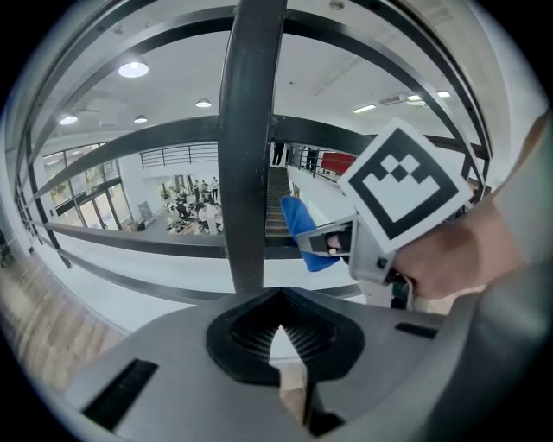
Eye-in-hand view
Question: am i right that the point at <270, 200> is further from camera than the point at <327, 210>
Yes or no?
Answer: yes

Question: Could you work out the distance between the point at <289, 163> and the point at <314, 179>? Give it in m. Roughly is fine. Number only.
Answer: 3.2

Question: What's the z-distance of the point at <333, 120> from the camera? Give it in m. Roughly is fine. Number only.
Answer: 4.8

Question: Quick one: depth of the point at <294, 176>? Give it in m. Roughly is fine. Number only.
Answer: 4.6

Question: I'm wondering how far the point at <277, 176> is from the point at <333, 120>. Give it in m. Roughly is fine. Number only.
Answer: 3.7

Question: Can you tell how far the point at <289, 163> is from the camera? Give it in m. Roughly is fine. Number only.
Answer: 5.7

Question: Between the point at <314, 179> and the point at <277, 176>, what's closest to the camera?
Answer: point at <314, 179>

